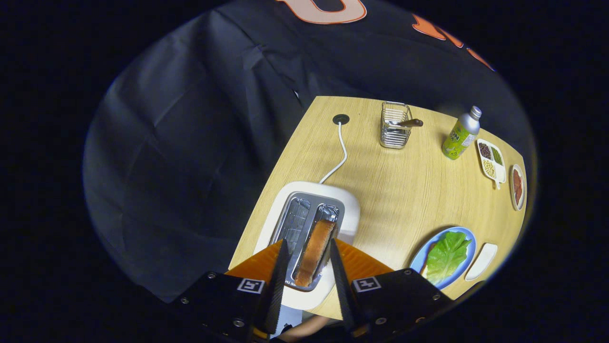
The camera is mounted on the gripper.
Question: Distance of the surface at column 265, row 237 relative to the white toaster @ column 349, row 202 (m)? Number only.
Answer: 0.130

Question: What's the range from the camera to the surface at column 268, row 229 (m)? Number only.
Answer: 0.206

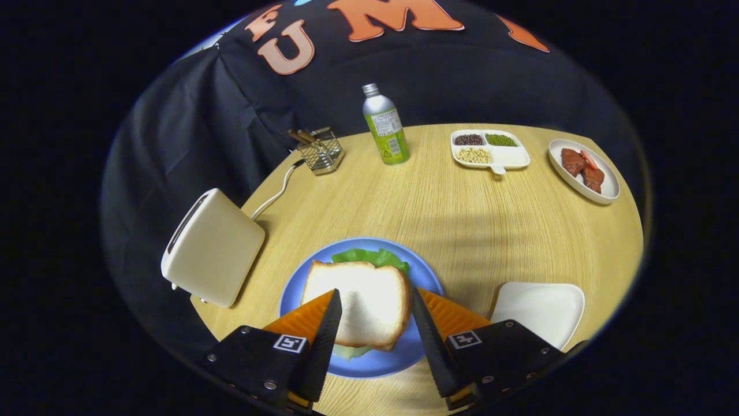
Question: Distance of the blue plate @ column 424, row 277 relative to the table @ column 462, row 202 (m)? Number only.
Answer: 0.151

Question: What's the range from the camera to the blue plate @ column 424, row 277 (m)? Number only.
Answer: 0.186

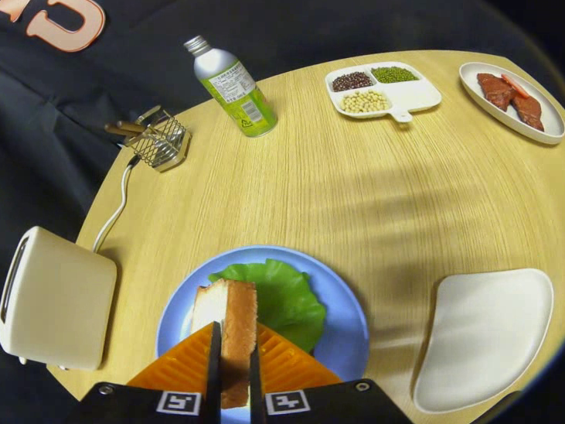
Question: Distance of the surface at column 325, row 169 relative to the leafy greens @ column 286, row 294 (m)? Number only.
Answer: 0.171

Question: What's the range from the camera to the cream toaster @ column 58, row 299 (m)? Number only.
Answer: 0.207

